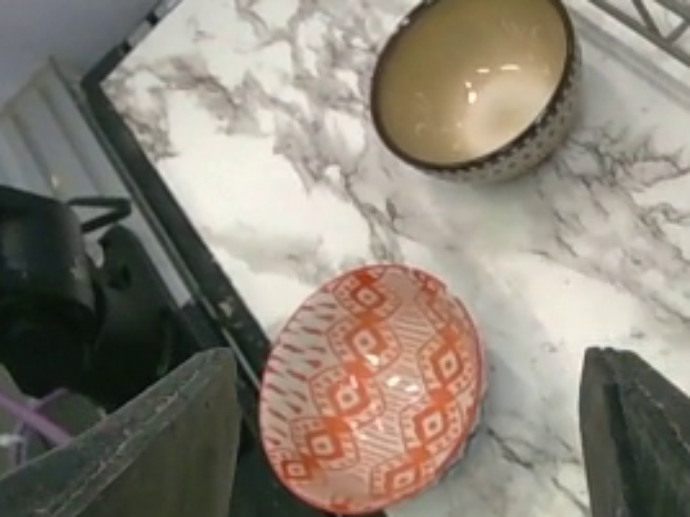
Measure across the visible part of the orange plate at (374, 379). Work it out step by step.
True size ~ 10.7 cm
Edge pixels: (263, 389), (482, 389)
Size in pixels = 482 - 263 = 219 px
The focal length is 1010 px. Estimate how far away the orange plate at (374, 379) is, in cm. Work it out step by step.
Distance from the camera = focal length * true size / size in pixels = 1010 * 10.7 / 219 = 49.3 cm
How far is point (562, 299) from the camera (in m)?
0.498
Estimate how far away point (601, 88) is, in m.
0.535
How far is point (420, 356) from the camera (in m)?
0.507
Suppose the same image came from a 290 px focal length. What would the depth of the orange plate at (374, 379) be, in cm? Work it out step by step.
Distance from the camera = focal length * true size / size in pixels = 290 * 10.7 / 219 = 14.2 cm
